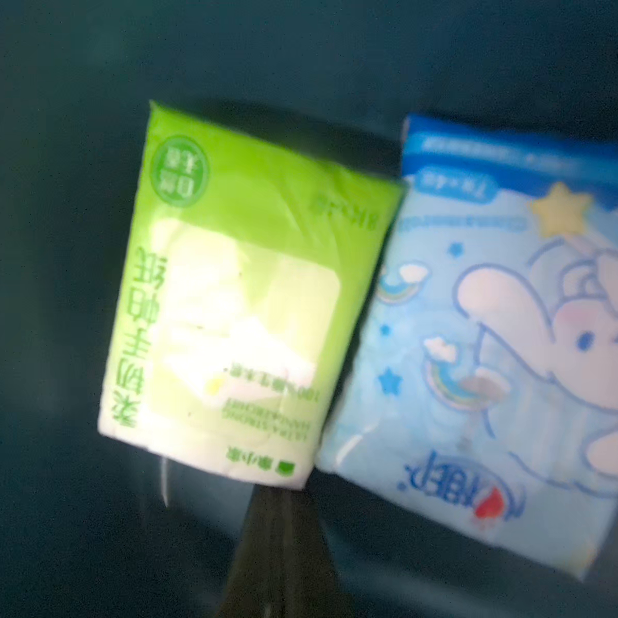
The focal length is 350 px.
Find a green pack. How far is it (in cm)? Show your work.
Position in the image: (259, 228)
Edge pixels: (124, 269), (348, 341)
Size in the image = √((348 − 124)² + (341 − 269)²) = 235 px
Actual size ≈ 4.9 cm
Distance from the camera = focal length × actual size ÷ size in the image = 350 × 4.9 ÷ 235 = 7.3 cm
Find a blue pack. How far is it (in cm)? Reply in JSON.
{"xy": [547, 252], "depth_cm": 6.7}
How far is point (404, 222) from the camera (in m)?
0.071
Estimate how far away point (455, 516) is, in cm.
7.4
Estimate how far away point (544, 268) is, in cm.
6.7
